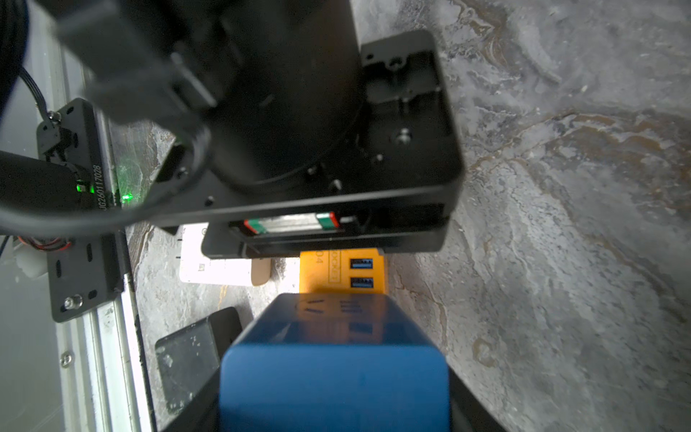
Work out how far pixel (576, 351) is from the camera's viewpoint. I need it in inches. Roughly 5 inches from the viewpoint.
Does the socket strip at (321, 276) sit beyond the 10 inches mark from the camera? No
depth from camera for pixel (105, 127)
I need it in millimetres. Roughly 243 millimetres from the viewpoint.
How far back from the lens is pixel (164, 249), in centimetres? It's about 21 centimetres away.
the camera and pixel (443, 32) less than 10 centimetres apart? No
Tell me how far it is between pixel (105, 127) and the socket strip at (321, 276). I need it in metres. Close to 0.28 metres.
